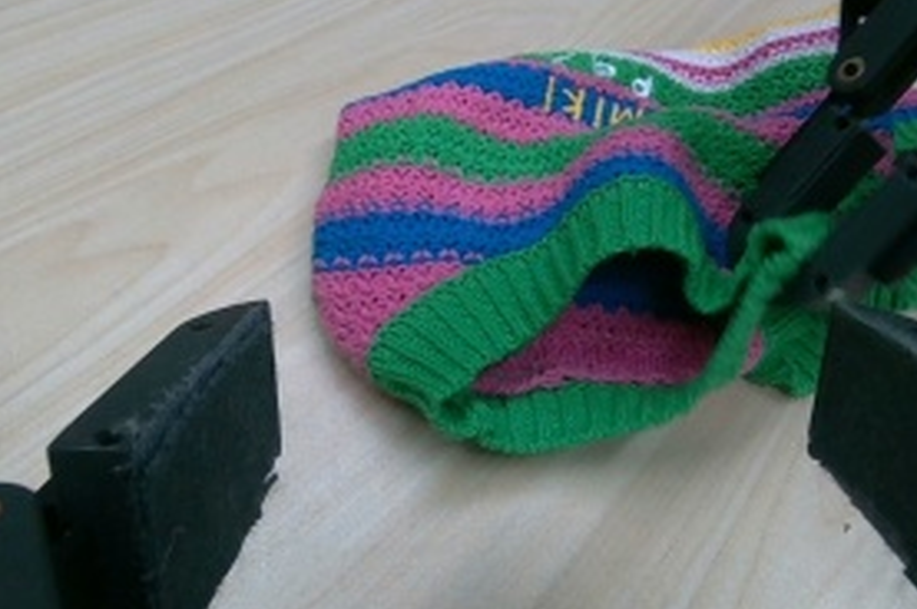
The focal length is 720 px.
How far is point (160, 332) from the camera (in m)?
0.176
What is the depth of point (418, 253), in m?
0.169
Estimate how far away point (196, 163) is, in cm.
21.3
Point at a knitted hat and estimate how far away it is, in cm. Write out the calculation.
Location: (537, 299)
Endpoints: (317, 280), (829, 216)
Size in the image = √((829 - 317)² + (280 - 216)²) = 516 px
Actual size ≈ 11.8 cm
Depth = focal length × actual size / size in the image = 720 × 11.8 / 516 = 16.5 cm
